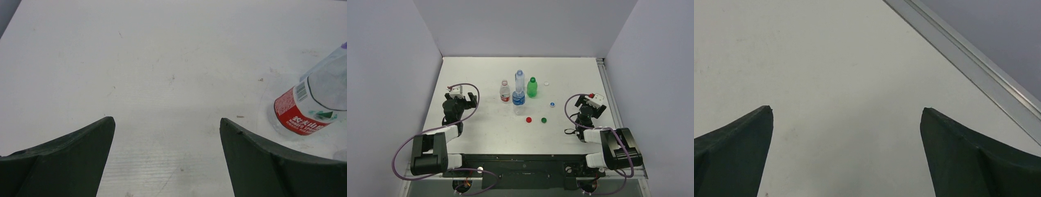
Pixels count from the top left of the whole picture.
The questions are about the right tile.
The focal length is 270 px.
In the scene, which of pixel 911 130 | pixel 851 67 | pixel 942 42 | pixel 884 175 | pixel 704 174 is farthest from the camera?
pixel 942 42

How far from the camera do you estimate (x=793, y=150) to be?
0.788 feet

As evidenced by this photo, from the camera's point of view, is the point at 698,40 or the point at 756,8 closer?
the point at 698,40

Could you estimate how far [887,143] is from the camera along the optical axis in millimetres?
247

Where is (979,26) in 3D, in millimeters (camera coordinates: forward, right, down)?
(330, 137, -89)

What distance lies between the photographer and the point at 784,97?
0.876 ft

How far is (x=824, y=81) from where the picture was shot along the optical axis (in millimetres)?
279

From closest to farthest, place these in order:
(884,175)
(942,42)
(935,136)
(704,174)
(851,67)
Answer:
(704,174) < (935,136) < (884,175) < (851,67) < (942,42)

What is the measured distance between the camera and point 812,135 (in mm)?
248

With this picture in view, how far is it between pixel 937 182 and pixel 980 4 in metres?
0.258

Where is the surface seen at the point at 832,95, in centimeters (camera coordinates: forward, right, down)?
(27.1, -3.6, -0.4)

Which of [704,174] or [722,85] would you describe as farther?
[722,85]

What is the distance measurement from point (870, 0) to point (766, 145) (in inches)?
10.37

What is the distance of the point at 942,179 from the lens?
122 millimetres

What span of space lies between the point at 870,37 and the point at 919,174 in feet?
0.530

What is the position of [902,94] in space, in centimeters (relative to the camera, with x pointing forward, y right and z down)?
(27.3, 3.5, -0.4)

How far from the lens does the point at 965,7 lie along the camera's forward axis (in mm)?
334

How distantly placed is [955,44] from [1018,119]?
11.2 centimetres

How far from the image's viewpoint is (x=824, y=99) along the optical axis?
0.878 ft

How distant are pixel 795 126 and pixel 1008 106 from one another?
8.47 inches

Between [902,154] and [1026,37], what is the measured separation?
7.29 inches

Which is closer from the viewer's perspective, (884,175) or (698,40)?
(884,175)

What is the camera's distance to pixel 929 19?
354mm
